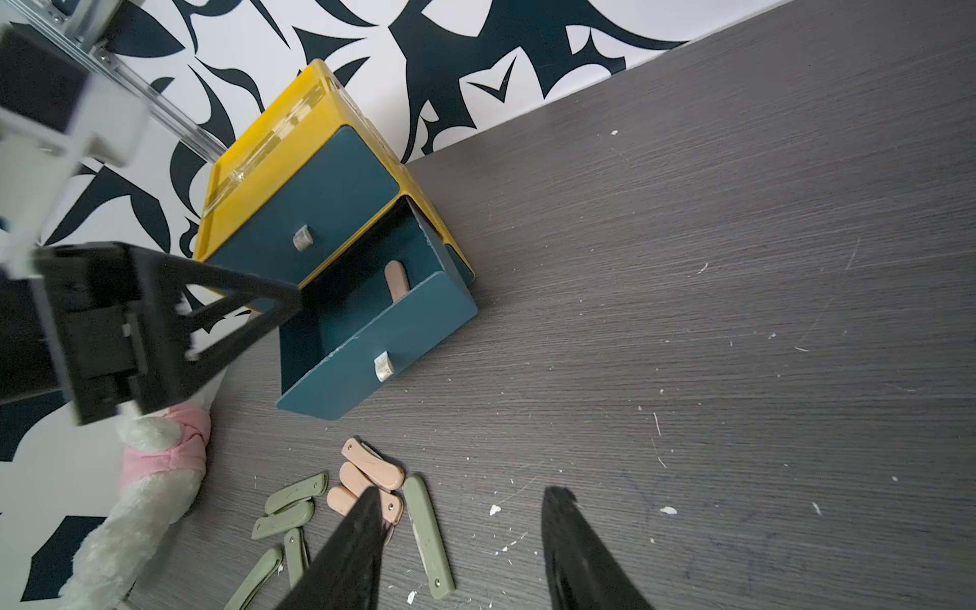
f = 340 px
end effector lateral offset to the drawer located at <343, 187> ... Left: 11.0 centimeters
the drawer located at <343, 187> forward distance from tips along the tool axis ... 23.7 centimeters
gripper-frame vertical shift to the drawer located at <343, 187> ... Up: 4.4 centimeters
